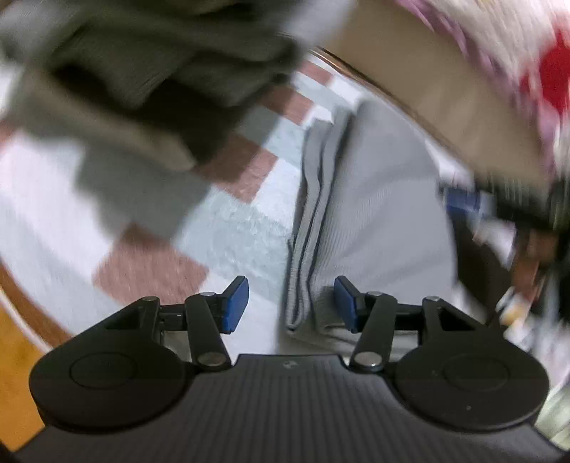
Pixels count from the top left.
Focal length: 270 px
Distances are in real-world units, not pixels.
pixel (474,138) to pixel (172,439) dist	59.0 cm
pixel (375,56) to pixel (455,124) dist	21.8 cm
pixel (160,347) to pixel (376,51) dist	59.3 cm
depth at pixel (455,124)	42.7 cm
pixel (160,347) depth estimate	6.1 cm
d_depth(pixel (376,51), pixel (172,439))	40.8 cm
depth of pixel (434,348)	6.1 cm
pixel (474,138) observed depth	41.5 cm
